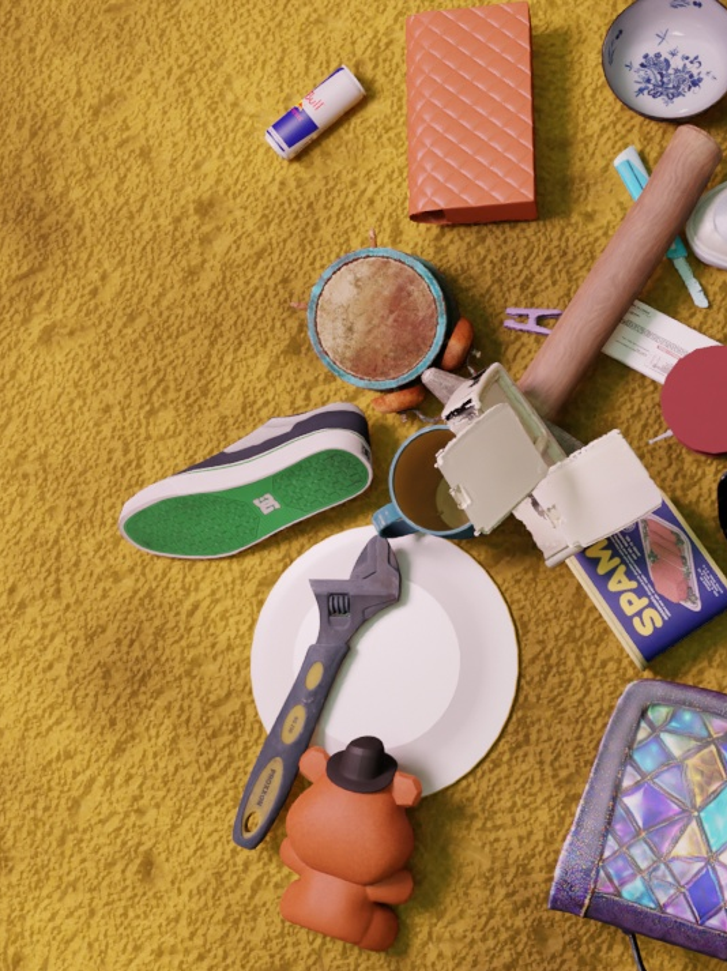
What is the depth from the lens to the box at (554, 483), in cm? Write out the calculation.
Opposite edges: (448, 402), (651, 513)
Physical span parallel to the image plane ≈ 16.1 cm
Span in pixels = √((651 − 448)² + (513 − 402)²) = 231 px
Focal length ≈ 1250 px
Depth = focal length × physical span ÷ span in pixels = 1250 × 16.1 ÷ 231 = 87.1 cm
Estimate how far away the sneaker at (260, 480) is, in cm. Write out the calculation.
Opposite edges: (124, 537), (368, 422)
Physical span parallel to the image plane ≈ 22.7 cm
Span in pixels = √((368 − 124)² + (537 − 422)²) = 270 px
Depth = focal length × physical span ÷ span in pixels = 1250 × 22.7 ÷ 270 = 105.1 cm
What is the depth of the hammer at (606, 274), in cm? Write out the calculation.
Opposite edges: (709, 134), (533, 409)
Physical span parallel to the image plane ≈ 25.8 cm
Span in pixels = √((709 − 533)² + (409 − 134)²) = 326 px
Depth = focal length × physical span ÷ span in pixels = 1250 × 25.8 ÷ 326 = 98.9 cm
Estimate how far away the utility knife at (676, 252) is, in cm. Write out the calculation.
Opposite edges: (622, 151), (705, 308)
Physical span parallel to the image plane ≈ 14.6 cm
Span in pixels = √((705 − 622)² + (308 − 151)²) = 178 px
Depth = focal length × physical span ÷ span in pixels = 1250 × 14.6 ÷ 178 = 102.5 cm
